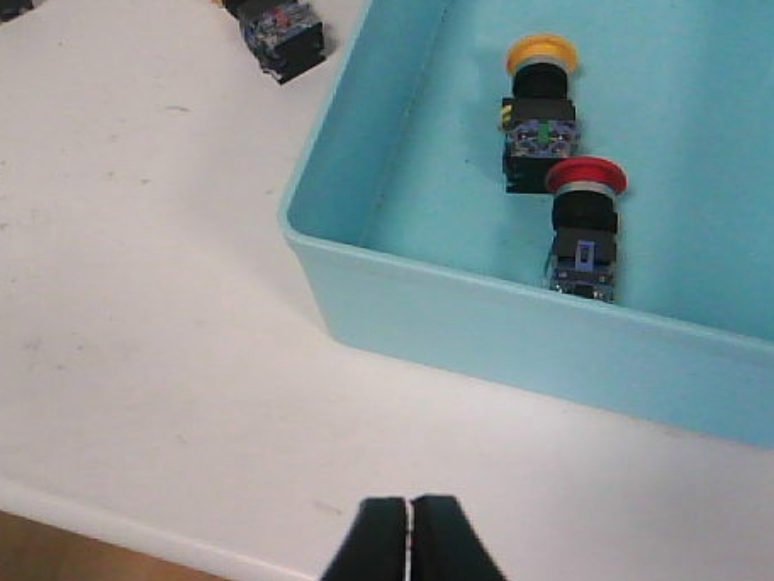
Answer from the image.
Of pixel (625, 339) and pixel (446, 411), pixel (446, 411) is lower.
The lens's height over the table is 37.1 cm.
